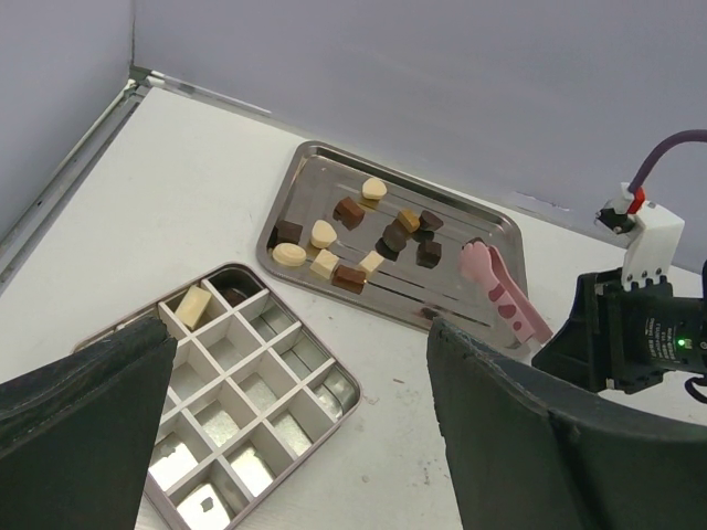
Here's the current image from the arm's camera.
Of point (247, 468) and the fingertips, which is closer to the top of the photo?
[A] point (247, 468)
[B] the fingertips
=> B
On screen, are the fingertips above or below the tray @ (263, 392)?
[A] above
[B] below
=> A
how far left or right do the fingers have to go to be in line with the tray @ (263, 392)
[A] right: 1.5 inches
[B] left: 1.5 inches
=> B
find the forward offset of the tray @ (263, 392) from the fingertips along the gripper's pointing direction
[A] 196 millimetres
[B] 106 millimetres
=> B
